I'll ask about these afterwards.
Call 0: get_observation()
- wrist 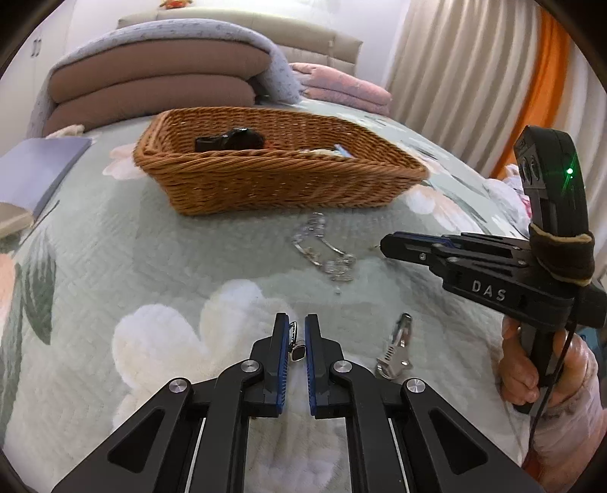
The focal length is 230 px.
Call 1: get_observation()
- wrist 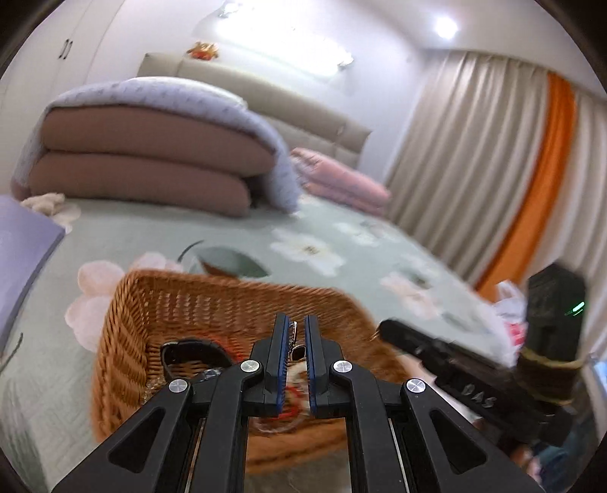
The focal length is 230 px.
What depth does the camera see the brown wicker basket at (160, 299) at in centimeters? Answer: 21.0 cm
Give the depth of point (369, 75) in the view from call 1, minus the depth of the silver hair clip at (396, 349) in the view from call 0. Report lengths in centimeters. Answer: 145.3 cm
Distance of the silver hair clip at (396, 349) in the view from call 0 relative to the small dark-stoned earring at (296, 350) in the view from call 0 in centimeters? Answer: 6.0 cm
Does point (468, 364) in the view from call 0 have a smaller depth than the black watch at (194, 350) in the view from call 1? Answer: yes
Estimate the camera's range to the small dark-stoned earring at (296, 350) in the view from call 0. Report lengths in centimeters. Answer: 12.1 cm
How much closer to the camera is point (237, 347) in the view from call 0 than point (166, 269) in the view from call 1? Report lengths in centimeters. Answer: 19.3 cm
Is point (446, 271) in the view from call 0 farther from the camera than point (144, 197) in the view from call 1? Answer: no
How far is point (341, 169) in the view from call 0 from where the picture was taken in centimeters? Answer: 16.4 cm
